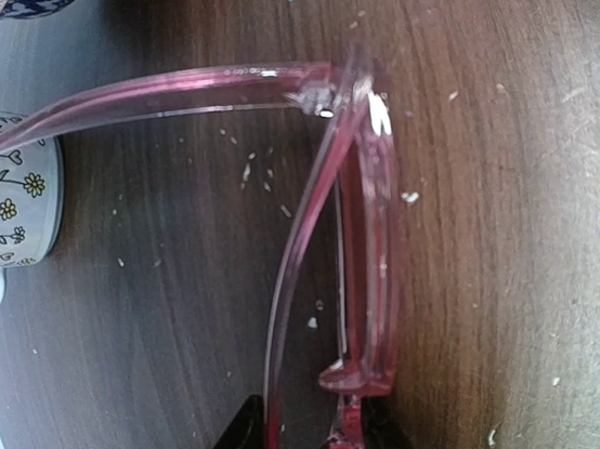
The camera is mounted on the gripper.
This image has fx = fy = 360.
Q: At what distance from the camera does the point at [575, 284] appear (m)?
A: It's 0.069 m away.
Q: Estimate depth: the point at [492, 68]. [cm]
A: Roughly 7.6 cm.
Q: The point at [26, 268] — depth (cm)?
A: I'd say 20.2 cm.
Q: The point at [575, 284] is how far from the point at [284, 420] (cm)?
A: About 9.5 cm, straight-line.
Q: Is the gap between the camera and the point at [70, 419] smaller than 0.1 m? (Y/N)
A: N
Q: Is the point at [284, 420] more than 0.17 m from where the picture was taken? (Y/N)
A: N
